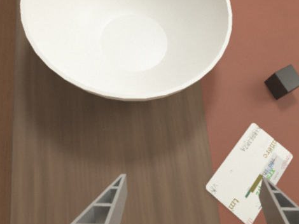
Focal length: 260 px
which closer to hand, the bowl seen at (126, 18) or the card seen at (249, 172) ... The card.
planar TCP move to the cube seen at (284, 81) ... Right by 100 millimeters and up by 9 millimeters.
the cube seen at (284, 81) forward separation from the jaw tips along the tool axis ... 143 millimeters.
